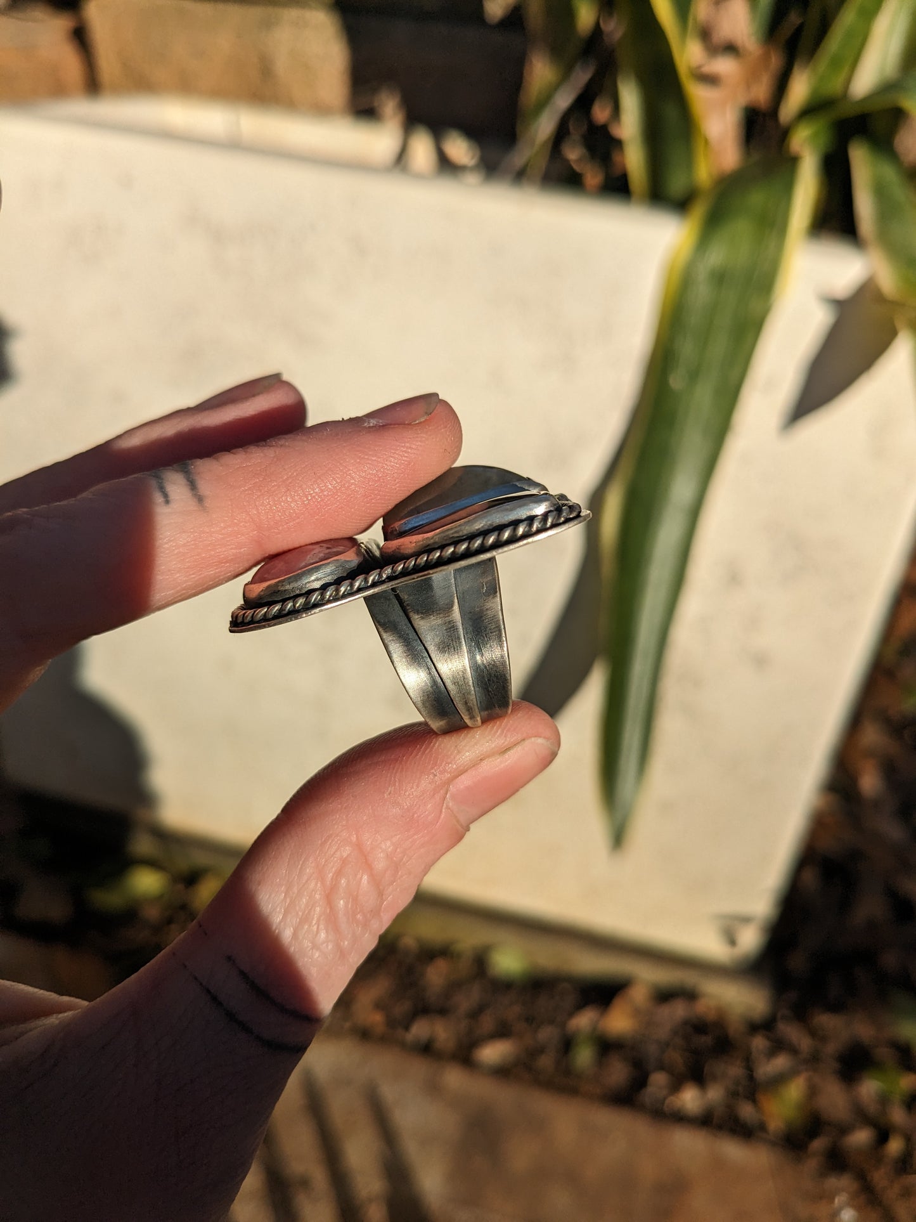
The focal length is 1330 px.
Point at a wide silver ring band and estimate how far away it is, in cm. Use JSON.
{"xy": [449, 644], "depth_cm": 15.9}
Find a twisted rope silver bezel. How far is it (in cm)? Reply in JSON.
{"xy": [400, 569], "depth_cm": 15.1}
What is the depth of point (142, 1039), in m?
0.149
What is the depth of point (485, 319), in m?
0.223
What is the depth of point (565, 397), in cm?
22.8
